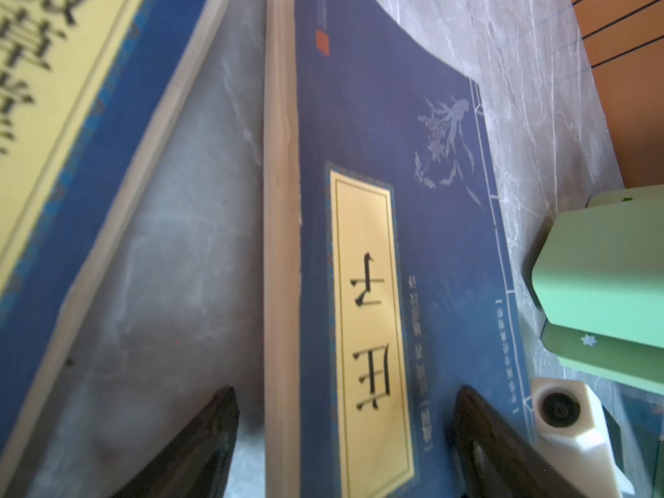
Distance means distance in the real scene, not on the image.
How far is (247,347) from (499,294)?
13.7cm

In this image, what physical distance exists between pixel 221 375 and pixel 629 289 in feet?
0.69

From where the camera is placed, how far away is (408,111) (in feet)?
0.44

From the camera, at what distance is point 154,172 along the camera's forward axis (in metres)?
0.09

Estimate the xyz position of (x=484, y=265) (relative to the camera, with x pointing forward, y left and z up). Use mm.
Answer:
(151, -85, -9)

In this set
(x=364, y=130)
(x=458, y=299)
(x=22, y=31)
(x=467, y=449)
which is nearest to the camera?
(x=22, y=31)

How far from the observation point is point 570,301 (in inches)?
7.06

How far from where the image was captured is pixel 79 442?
79 mm

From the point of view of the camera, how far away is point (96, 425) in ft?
0.27

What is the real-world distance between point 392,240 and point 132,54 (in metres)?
0.10

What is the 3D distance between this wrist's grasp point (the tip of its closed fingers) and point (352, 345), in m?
0.02

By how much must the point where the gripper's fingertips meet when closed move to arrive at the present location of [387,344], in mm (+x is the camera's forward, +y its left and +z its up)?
(10, -16, 16)

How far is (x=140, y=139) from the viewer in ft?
0.24

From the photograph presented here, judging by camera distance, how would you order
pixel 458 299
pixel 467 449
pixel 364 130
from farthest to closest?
pixel 458 299, pixel 364 130, pixel 467 449

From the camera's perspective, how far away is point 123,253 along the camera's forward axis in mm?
84

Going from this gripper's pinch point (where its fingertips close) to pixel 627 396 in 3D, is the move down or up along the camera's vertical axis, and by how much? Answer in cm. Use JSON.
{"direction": "down", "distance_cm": 13.4}

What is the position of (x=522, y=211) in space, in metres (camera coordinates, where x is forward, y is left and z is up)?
(0.210, -0.150, 0.028)

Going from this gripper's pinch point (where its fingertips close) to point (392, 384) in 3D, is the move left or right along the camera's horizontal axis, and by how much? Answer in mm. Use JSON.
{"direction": "right", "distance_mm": 18}

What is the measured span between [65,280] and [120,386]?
35mm

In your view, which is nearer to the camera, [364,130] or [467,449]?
[467,449]

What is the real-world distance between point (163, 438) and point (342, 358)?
0.06m

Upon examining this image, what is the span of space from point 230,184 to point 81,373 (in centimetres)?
6.4

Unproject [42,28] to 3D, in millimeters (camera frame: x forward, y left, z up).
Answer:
(66, 65, 47)

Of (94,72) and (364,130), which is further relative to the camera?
(364,130)

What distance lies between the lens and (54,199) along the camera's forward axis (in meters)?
0.07

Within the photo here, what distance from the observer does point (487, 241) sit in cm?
15.8
